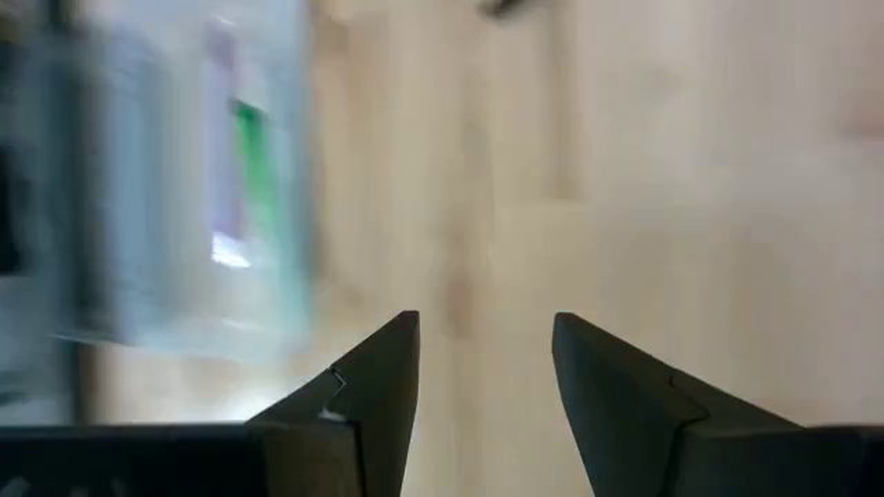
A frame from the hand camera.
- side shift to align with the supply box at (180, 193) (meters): left by 0.191
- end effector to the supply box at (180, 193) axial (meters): 0.200
